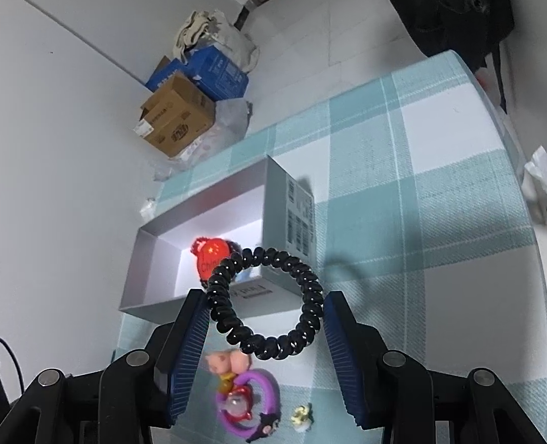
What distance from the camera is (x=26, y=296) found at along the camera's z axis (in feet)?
2.483

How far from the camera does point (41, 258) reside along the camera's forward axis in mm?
828

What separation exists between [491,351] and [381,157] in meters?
0.165

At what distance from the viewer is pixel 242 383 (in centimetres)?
21.1

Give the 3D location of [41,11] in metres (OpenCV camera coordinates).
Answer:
(-0.986, -0.896, 0.816)

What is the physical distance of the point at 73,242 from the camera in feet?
3.063

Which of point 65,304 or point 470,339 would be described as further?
point 65,304

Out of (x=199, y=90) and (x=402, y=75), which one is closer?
(x=402, y=75)

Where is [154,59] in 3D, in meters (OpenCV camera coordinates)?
(-0.592, -0.812, 1.330)

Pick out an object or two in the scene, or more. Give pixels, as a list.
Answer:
- black coil hair tie (265, 303)

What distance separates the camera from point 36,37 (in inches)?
32.07

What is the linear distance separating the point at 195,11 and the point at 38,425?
159.5cm

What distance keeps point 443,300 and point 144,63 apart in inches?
61.43

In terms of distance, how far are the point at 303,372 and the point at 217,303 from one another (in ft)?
0.365

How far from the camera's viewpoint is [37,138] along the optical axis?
84.9 centimetres

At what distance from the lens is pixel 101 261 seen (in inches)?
39.89

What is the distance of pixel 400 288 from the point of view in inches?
7.11

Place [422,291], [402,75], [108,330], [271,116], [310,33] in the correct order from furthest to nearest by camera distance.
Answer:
[310,33] → [271,116] → [108,330] → [402,75] → [422,291]
